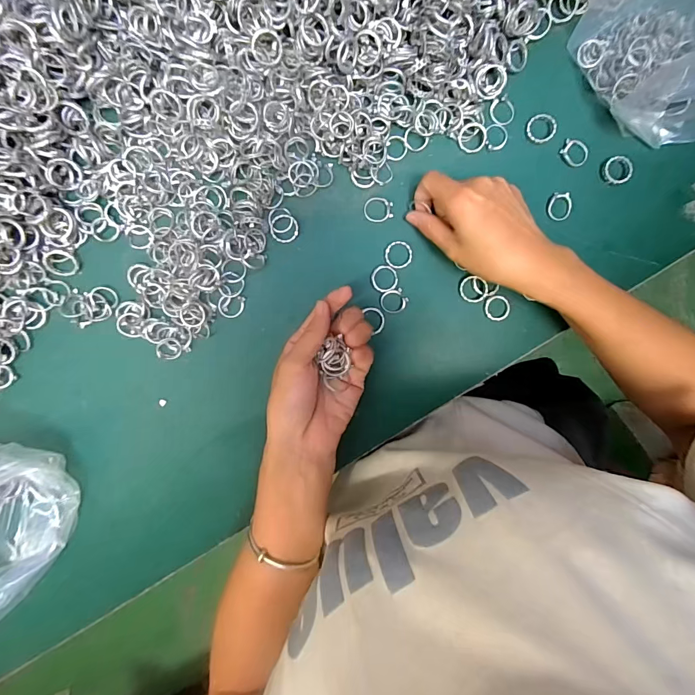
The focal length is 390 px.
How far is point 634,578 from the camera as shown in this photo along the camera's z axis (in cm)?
17.4

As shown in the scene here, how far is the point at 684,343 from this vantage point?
27.5cm

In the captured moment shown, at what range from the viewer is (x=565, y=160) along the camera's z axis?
318 millimetres

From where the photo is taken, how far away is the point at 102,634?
1.238m

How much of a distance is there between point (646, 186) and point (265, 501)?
413 mm

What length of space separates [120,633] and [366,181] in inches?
58.15

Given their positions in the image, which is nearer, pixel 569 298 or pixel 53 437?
pixel 569 298

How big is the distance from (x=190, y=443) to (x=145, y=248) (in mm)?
173

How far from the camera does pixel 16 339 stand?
34.0 cm

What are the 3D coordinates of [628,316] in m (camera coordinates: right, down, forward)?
(0.199, -0.024, 0.270)

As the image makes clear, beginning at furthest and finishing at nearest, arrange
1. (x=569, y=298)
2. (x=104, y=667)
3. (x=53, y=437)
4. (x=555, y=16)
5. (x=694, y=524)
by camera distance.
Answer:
1. (x=104, y=667)
2. (x=53, y=437)
3. (x=555, y=16)
4. (x=569, y=298)
5. (x=694, y=524)

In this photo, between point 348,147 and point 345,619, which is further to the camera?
point 348,147

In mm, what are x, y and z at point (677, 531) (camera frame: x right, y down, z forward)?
(156, 84, 189)

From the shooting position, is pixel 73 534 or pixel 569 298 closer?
pixel 569 298

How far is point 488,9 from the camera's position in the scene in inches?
10.96

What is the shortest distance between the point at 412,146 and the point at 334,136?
0.069m

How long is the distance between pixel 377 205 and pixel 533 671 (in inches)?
11.87

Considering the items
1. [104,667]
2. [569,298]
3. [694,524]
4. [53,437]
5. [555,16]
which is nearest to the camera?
[694,524]

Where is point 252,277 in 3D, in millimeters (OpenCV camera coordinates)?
(-82, -64, 338)

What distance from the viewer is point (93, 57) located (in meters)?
0.283

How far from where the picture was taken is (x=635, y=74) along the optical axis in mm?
295

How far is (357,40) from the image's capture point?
0.899 feet

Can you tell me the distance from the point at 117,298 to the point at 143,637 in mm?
1312
